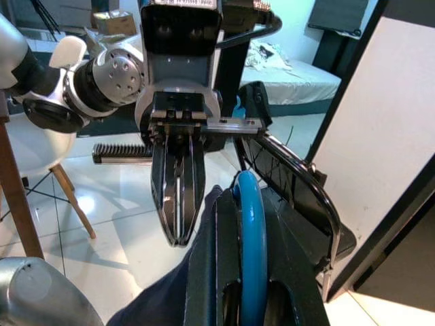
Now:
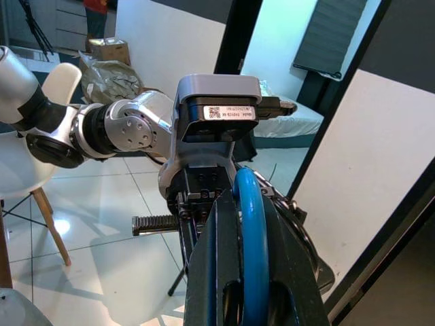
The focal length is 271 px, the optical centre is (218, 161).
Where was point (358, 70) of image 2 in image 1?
[382, 18]
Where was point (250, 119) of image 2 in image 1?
moved
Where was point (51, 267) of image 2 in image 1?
[78, 240]
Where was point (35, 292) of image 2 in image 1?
[65, 263]
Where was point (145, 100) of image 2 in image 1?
moved
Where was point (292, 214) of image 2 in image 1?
[311, 176]
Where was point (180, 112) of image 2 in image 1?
moved
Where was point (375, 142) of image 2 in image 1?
[400, 99]
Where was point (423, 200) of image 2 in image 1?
out of view
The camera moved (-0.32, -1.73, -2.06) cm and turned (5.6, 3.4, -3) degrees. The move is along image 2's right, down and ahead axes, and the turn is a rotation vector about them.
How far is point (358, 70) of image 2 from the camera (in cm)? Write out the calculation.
In image 1: (382, 18)
Lens distortion: small
Without the rotation = (382, 18) rotated by (-5.6, -3.4, 3) degrees = (360, 62)
Parallax in y = 62 - 70 = -8 px, too small to triangulate
Estimated depth ≈ 86.6 cm
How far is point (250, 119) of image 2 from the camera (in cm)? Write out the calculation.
In image 1: it moved, so can't triangulate
Estimated depth ≈ 16.3 cm
